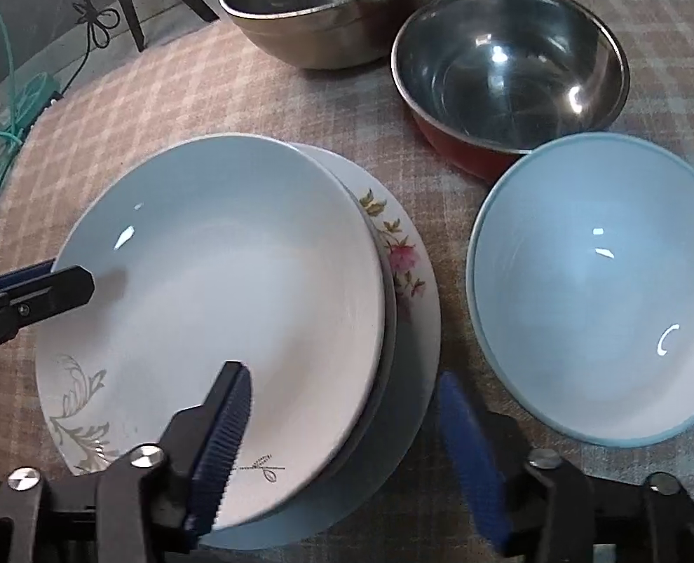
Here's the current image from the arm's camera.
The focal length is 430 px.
distant one of the spot at (120, 440), the spot at (47, 69):
the spot at (47, 69)
the spot at (78, 45) behind the spot at (115, 284) (depth):
265 millimetres
which farther the spot at (106, 377) vs the spot at (6, 509):
the spot at (106, 377)
